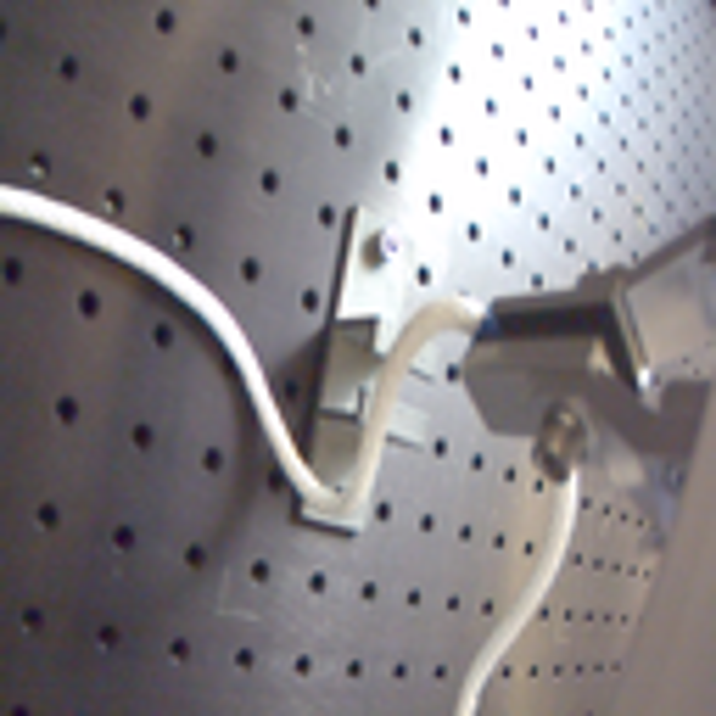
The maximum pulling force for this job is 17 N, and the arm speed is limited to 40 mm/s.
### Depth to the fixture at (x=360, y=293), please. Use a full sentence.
Relative to the camera, the fixture at (x=360, y=293) sits at a depth of 0.221 m.

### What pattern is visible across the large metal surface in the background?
Rows of small round holes

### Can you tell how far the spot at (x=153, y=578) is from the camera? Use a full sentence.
The spot at (x=153, y=578) appears at a camera distance of 0.177 m.

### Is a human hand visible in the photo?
No

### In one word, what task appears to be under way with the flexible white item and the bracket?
Routing

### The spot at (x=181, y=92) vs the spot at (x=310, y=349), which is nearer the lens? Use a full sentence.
Of the spot at (x=181, y=92) and the spot at (x=310, y=349), nearest the camera position is the spot at (x=181, y=92).

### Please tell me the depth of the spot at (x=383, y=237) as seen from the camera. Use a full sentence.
From the viewpoint of this photo, the spot at (x=383, y=237) is 0.221 m away.

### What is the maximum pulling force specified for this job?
The maximum pulling force is 17 N.

